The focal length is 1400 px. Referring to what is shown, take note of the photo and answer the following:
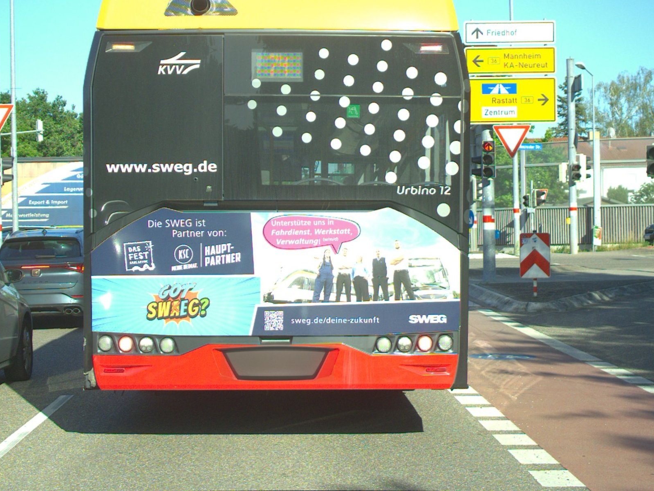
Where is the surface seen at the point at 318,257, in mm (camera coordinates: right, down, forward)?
(-54, 81, 9016)

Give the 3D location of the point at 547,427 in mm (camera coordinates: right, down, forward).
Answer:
(1625, 1328, 10332)

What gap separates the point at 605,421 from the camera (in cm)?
1068

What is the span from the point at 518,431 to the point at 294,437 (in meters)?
1.68

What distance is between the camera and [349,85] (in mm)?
9058

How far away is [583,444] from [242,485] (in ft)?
8.90

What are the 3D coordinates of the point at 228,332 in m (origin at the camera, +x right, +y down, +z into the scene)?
(-0.64, 0.56, 9.07)

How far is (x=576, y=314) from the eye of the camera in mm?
22329

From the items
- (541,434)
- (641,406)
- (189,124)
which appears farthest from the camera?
(641,406)

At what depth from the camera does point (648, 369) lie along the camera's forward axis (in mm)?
14475

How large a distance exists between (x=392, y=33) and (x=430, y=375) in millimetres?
2222

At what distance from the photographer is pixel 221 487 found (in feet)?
26.6

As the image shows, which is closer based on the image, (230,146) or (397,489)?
(397,489)

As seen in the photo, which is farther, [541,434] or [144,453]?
[541,434]

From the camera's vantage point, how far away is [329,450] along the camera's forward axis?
365 inches

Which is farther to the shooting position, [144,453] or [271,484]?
[144,453]

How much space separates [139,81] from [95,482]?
259cm

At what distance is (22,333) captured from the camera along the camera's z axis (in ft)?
41.0

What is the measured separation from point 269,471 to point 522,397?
408 cm

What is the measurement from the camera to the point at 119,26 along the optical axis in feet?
29.8

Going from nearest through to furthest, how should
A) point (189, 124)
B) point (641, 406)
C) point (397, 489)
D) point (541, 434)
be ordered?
point (397, 489) → point (189, 124) → point (541, 434) → point (641, 406)

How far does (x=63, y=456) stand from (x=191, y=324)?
1184 mm

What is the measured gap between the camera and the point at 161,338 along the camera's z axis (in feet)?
29.9
